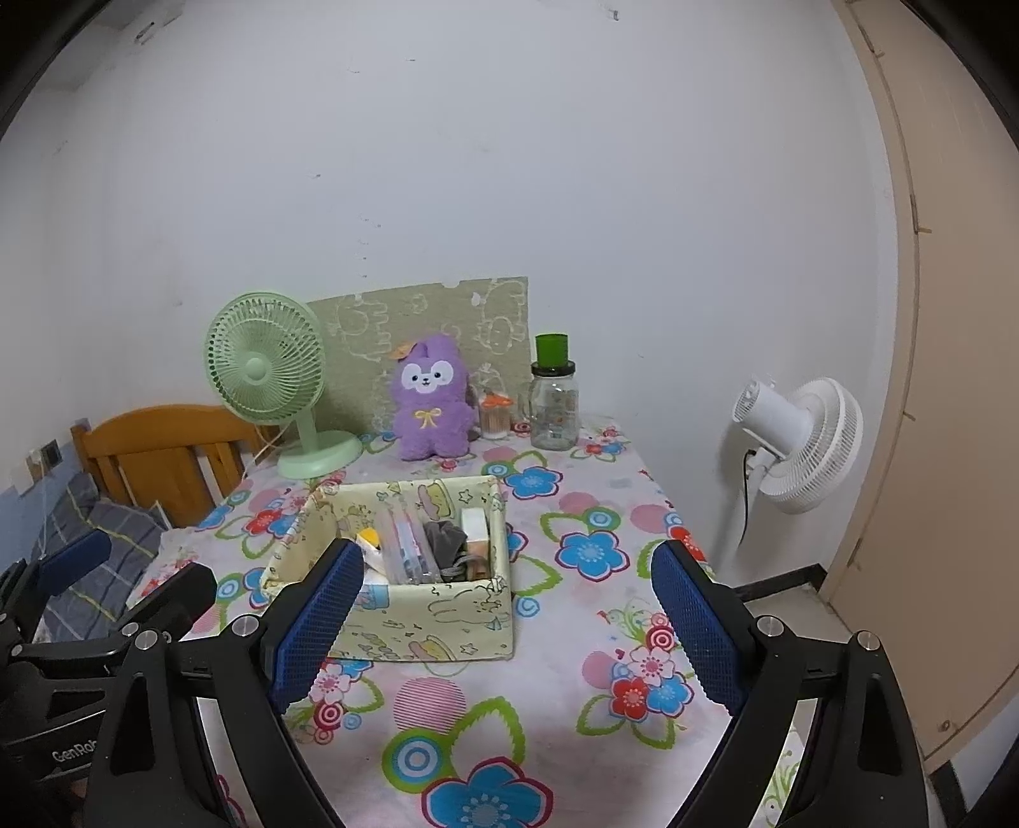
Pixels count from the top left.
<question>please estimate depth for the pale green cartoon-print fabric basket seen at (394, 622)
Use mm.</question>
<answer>261 mm.</answer>
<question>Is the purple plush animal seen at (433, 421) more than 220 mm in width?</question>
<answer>No.</answer>
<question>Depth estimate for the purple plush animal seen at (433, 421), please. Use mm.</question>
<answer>635 mm.</answer>
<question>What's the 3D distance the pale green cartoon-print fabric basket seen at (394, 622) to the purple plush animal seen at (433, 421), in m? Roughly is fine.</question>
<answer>0.41 m.</answer>
